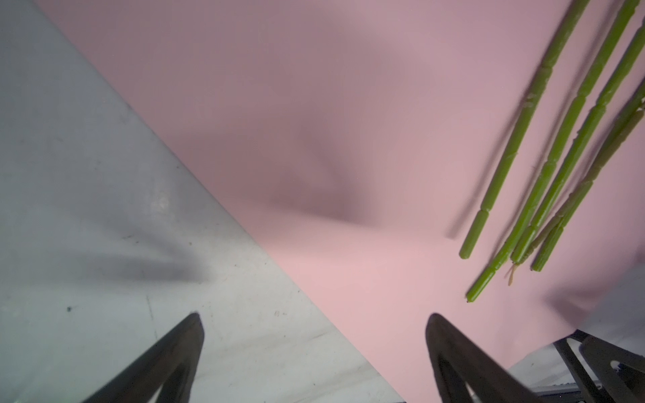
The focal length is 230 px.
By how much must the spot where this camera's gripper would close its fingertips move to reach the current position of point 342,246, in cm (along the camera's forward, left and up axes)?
(3.4, -1.5, 2.6)

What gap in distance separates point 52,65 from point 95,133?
0.068ft

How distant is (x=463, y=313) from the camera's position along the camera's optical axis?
18.4 centimetres

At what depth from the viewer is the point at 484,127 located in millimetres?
124

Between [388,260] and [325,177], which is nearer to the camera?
[325,177]

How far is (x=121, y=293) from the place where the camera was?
0.344ft

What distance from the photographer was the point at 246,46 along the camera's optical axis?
8.4 cm

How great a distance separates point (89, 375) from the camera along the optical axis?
11.5 cm

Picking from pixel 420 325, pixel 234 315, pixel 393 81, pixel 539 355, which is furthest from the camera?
pixel 539 355

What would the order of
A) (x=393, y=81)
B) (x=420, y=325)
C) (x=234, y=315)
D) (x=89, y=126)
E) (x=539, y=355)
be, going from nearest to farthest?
(x=89, y=126)
(x=393, y=81)
(x=234, y=315)
(x=420, y=325)
(x=539, y=355)

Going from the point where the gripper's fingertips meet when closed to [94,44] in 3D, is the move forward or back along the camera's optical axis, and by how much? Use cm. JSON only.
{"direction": "back", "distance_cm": 2.1}

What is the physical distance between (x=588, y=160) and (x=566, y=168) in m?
0.025

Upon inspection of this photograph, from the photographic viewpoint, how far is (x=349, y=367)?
0.169 meters

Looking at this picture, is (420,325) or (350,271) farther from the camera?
(420,325)

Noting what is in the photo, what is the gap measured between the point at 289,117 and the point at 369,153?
4.2 cm

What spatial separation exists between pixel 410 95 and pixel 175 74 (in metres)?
0.097

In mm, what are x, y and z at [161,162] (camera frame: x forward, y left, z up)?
(90, 62, 14)

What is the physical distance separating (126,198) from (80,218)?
0.061 feet

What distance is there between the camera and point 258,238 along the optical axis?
113 millimetres

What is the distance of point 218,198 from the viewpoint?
10.1 centimetres

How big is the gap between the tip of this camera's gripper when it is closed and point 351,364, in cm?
10.2

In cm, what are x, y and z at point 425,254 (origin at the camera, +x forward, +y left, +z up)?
(14.8, -7.0, -3.4)

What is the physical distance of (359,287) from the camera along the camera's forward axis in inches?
5.63

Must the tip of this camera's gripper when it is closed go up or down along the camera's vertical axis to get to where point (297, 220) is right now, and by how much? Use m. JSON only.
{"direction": "up", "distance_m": 0.040}

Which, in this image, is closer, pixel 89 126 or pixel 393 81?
pixel 89 126

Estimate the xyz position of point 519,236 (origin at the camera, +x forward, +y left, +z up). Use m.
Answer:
(0.165, -0.146, -0.026)

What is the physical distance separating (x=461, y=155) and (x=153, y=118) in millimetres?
147
